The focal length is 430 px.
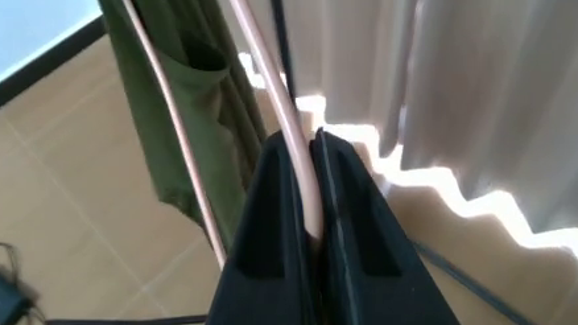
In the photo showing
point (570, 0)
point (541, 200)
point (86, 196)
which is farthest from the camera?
point (86, 196)

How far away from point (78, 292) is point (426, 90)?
106.1cm

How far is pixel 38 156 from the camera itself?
4.743ft

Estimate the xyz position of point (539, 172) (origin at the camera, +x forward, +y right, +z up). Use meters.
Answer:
(0.980, 0.563, -0.022)

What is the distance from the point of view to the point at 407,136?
1.14 metres

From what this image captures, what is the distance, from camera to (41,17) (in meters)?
1.61

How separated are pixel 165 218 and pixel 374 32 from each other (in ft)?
2.53

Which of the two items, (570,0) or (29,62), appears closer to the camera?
(570,0)

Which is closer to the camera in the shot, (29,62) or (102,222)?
(102,222)

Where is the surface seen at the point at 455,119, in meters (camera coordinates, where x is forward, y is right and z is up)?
(1.007, 0.387, 0.100)

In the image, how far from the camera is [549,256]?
1.02 meters

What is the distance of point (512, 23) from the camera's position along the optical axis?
736 millimetres

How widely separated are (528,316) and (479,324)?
10.7 cm

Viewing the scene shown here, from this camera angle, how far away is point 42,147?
1.46 meters

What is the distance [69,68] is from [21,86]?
19.7cm

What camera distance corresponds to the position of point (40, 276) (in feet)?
4.01

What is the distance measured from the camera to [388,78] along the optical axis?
1.03 meters

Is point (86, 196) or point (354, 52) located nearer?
point (354, 52)

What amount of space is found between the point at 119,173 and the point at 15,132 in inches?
19.75

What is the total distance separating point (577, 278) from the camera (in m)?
0.99

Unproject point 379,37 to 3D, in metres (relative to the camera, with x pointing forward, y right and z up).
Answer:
(0.946, 0.198, 0.274)

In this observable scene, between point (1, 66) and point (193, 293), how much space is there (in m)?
1.21

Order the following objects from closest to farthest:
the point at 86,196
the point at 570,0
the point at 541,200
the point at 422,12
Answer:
the point at 570,0 < the point at 422,12 < the point at 541,200 < the point at 86,196
